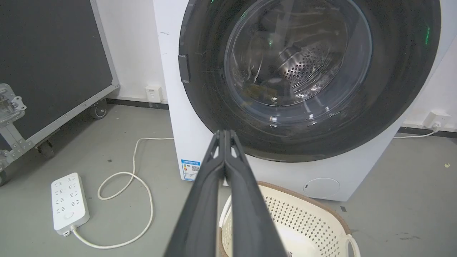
To fit around the white power strip at column 70, row 212, the fingers should spread 11 centimetres.
The depth of the cream perforated laundry basket at column 311, row 227 is 51 centimetres.
Of the white power strip at column 70, row 212 and the washing machine at column 299, row 72, the camera is closer to the washing machine.
